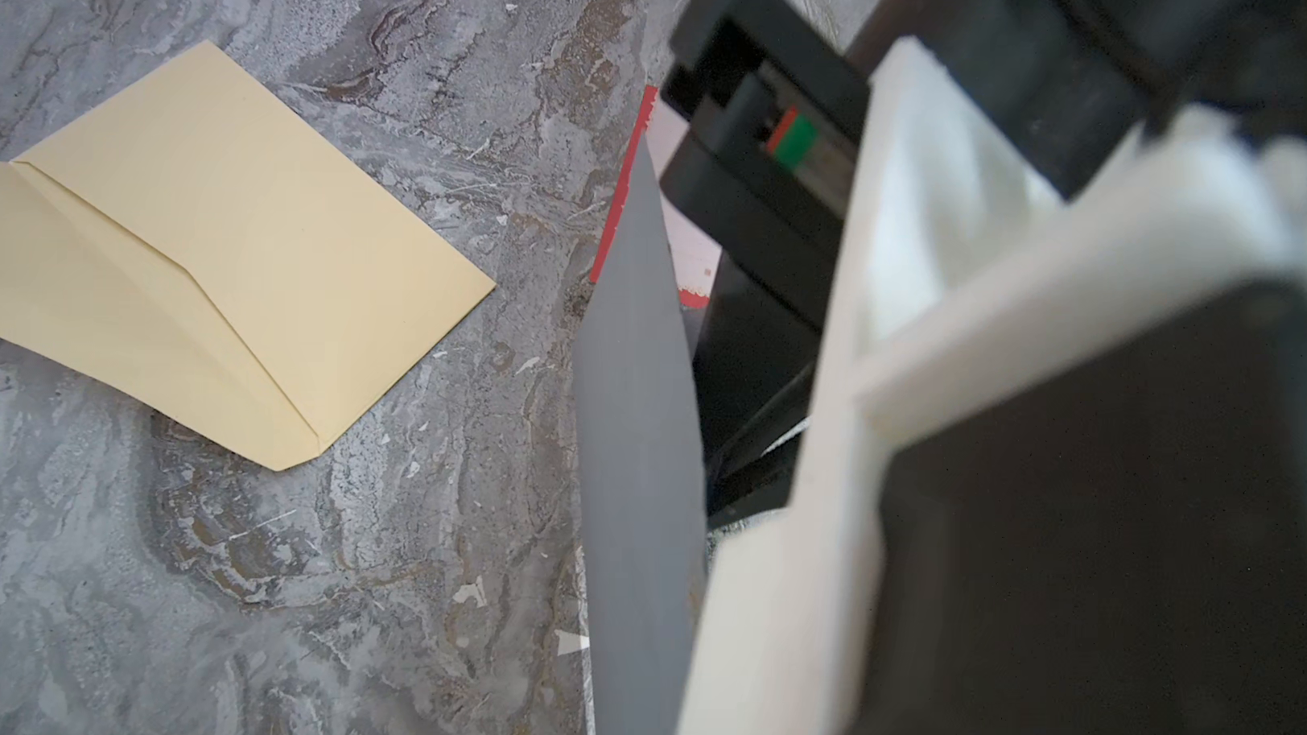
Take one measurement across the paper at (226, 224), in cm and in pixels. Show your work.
Physical size: about 15.2 cm
Edge pixels: (97, 378), (309, 127)
Size in the image = sqrt((309 - 97)^2 + (378 - 127)^2) = 329 px
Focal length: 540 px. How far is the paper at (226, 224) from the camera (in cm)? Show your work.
Depth = focal length * physical size / size in the image = 540 * 15.2 / 329 = 24.9 cm
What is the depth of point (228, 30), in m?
0.30
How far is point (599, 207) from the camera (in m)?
0.29
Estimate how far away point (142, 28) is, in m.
0.30
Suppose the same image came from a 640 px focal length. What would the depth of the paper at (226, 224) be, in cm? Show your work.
Depth = focal length * physical size / size in the image = 640 * 15.2 / 329 = 29.6 cm
